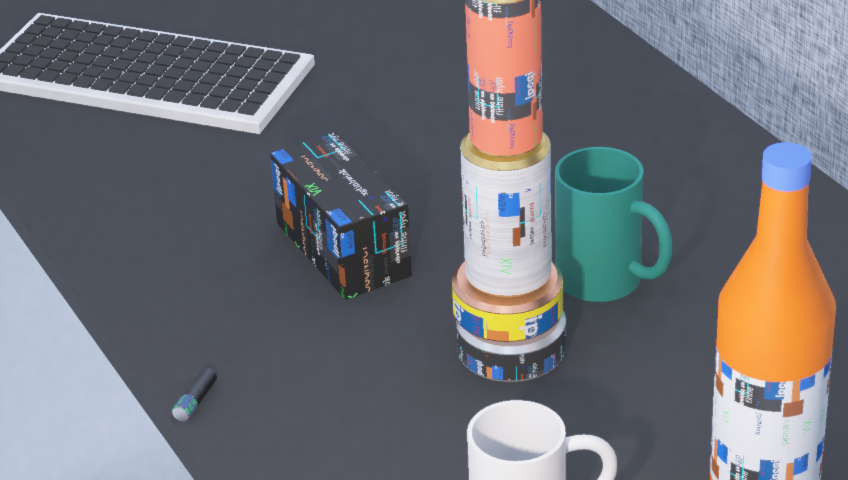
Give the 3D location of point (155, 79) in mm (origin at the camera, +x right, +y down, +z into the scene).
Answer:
(-253, -152, 1970)

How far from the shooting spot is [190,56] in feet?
6.571

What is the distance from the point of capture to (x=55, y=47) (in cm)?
202.9

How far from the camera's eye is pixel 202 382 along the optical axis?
1.600 m

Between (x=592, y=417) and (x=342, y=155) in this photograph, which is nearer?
(x=592, y=417)

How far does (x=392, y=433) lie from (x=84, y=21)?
0.696 meters

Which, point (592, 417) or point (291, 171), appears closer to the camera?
point (592, 417)

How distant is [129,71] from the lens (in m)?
1.988

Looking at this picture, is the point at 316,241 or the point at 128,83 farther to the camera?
the point at 128,83

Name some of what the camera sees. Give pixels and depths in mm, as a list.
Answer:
- bottle (774, 339): 1338 mm
- can (507, 219): 1532 mm

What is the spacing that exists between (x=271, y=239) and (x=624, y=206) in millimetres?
320

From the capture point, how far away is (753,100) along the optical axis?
222.1cm

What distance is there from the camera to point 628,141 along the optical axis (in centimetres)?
187.9

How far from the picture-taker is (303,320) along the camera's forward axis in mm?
1681

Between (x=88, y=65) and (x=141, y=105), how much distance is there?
0.093m

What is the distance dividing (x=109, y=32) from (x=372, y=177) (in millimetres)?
453

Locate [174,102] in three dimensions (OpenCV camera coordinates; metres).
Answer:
(-0.232, -0.128, 1.939)

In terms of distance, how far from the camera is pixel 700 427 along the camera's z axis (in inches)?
61.15
